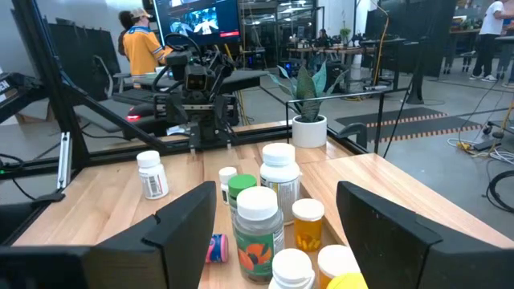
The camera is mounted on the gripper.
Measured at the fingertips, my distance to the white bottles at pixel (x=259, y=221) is 8 in.
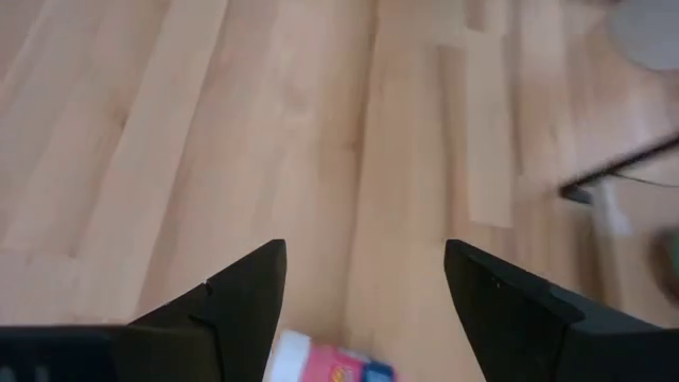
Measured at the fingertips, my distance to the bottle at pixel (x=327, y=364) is 5 in.
